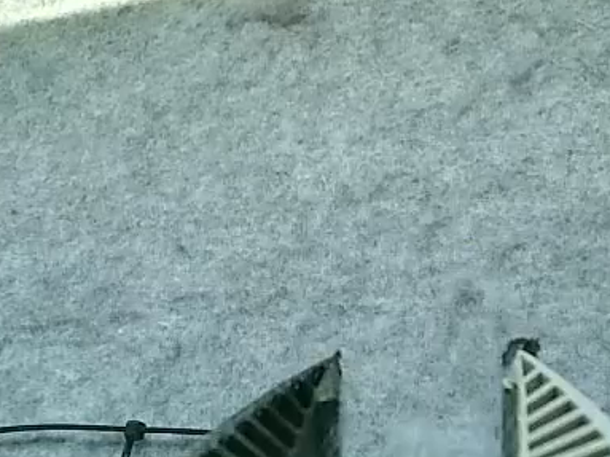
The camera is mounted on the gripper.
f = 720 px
Query: What depth does the camera see the spot at pixel (354, 382) at?
A) 19.3cm
B) 56.1cm
C) 32.9cm
Result: A)
Query: Is the spot at pixel (113, 422) more in the foreground than the spot at pixel (89, 64)?
A) No
B) Yes
Result: B)
Query: ok so the spot at pixel (180, 62) and the spot at pixel (147, 432), which one is further away from the camera in this shot
A) the spot at pixel (147, 432)
B) the spot at pixel (180, 62)
Result: B)
Query: Is the spot at pixel (289, 129) nearer than 40cm to the camera or not?
A) Yes
B) No
Result: A)
